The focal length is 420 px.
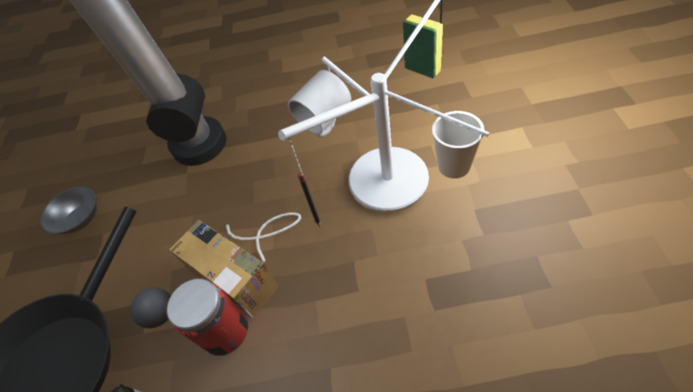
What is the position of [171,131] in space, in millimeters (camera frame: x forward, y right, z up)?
(839, -349, 128)

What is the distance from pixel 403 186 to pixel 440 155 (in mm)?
196

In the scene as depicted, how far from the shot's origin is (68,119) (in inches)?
42.10

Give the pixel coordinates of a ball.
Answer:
(150,307)

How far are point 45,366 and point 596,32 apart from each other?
4.251 feet

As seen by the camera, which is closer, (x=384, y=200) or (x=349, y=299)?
(x=349, y=299)

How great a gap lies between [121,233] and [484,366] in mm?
646

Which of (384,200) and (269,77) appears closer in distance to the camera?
(384,200)

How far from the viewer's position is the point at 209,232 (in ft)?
2.282

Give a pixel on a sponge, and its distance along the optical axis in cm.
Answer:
(423,46), 71.8 cm

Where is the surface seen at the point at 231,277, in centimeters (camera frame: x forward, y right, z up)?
(64.2, -17.5, -12.3)

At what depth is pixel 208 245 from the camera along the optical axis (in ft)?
2.235

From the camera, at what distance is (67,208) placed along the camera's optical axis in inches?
34.65

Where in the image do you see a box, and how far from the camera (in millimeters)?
(226, 267), 653 millimeters

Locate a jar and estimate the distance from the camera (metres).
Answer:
(207, 317), 0.569 metres

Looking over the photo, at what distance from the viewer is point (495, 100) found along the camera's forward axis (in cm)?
90.2

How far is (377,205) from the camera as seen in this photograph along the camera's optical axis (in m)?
0.772

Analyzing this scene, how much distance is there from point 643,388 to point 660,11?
0.887 m

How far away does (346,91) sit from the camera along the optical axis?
27.16 inches

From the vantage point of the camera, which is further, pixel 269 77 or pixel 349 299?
pixel 269 77

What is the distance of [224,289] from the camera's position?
632 mm
